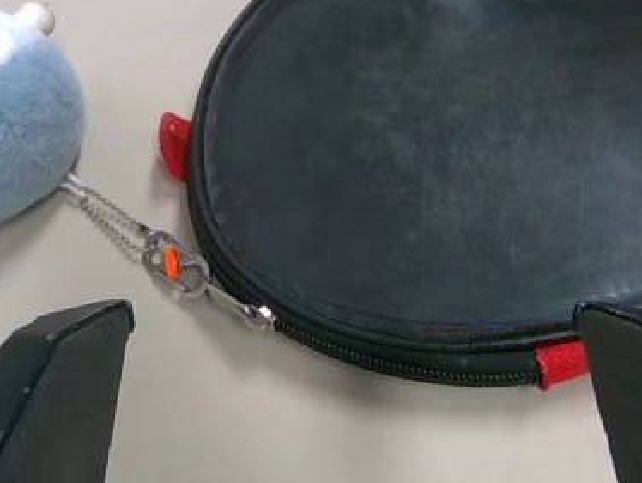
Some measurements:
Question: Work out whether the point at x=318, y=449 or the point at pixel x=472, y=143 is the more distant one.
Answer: point at pixel x=472, y=143

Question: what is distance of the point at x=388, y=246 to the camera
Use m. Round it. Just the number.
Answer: 0.18

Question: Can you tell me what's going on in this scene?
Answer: A dark, rounded case with a zipper along its edge and red tabs rests on a plain, light-colored surface. A fuzzy light blue charm hangs off the zipper pull by a metal chain and clip. Two dark gripper fingers reach in from the lower left and lower right.

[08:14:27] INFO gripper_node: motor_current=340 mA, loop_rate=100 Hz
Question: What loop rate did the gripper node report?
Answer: 100 Hz

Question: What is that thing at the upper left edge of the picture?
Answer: A fluffy light blue plush charm

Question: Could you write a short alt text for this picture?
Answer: A dark rounded zippered case with red tabs lies on a pale surface, with a fluffy blue charm attached to its zipper.

